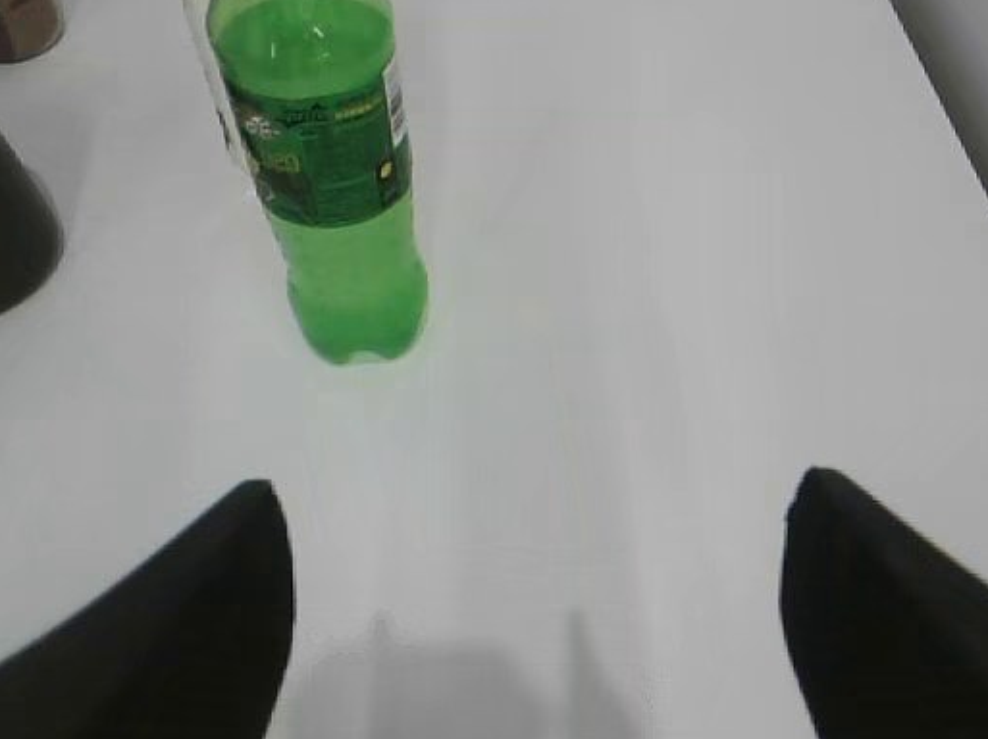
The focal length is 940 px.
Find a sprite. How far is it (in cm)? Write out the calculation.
Pixel: (320, 158)
Edges: (243, 161), (406, 114)
Apparent size = sqrt((406 - 243)^2 + (161 - 114)^2) = 170 px
Actual size ≈ 5.6 cm
Depth = focal length * actual size / apparent size = 940 * 5.6 / 170 = 31.0 cm
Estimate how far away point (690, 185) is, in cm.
48.9
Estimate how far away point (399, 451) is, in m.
0.391
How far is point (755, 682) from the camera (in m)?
0.328
